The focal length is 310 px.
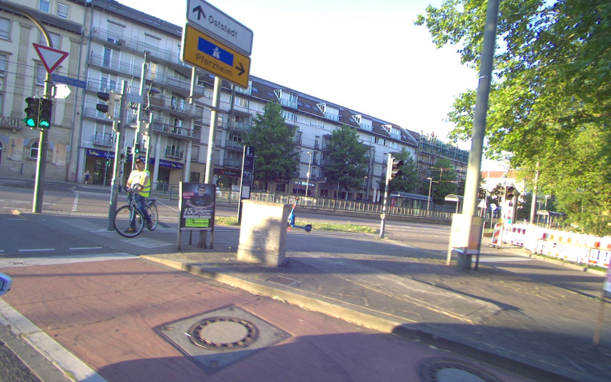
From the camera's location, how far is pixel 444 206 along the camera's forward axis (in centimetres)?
7824

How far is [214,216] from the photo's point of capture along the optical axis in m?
6.25

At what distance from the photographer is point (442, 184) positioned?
69225 millimetres

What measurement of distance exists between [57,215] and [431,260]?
10566 millimetres

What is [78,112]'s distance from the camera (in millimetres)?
33902

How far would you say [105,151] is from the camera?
37.2 m

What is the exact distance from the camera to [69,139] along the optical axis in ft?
110

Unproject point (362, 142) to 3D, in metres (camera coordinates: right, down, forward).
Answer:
(9.78, -9.66, 55.12)

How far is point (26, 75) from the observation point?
31374 millimetres

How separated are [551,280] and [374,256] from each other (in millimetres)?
4944

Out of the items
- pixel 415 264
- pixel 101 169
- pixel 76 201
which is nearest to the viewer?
pixel 415 264

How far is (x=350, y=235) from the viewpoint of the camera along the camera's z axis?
12664 millimetres

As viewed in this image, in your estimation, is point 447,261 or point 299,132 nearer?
point 447,261

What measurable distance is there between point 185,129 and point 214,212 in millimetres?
37443

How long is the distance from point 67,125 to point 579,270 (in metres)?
42.8

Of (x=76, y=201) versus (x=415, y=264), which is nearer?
(x=415, y=264)

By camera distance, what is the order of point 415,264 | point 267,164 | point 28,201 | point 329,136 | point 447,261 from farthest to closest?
point 329,136, point 267,164, point 28,201, point 447,261, point 415,264

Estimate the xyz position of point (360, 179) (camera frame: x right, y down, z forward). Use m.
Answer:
(9.01, -3.24, 53.28)

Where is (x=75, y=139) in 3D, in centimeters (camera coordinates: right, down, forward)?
(-2498, -620, 3389)

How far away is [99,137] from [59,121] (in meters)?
3.75

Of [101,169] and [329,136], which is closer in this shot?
[101,169]

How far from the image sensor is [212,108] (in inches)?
239

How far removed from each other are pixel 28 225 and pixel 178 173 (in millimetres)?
38637
